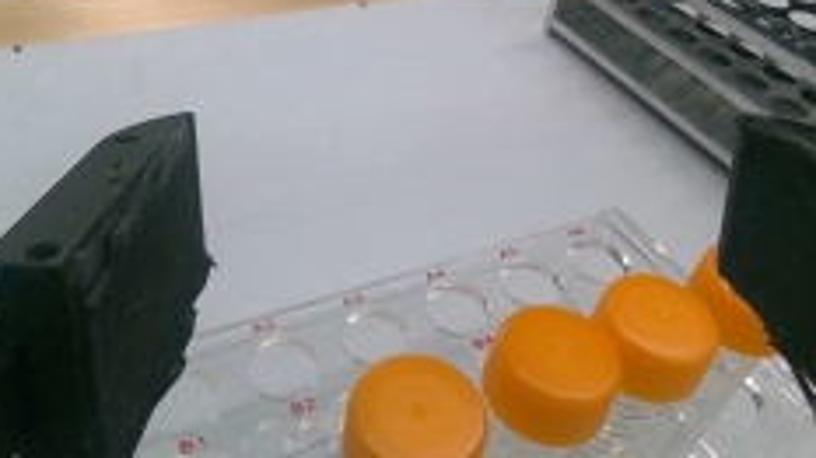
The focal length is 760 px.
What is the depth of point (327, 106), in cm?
38.4
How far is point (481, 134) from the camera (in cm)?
38.1
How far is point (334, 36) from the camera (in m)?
0.44
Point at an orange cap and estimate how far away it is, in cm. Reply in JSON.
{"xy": [415, 417], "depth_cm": 10.9}
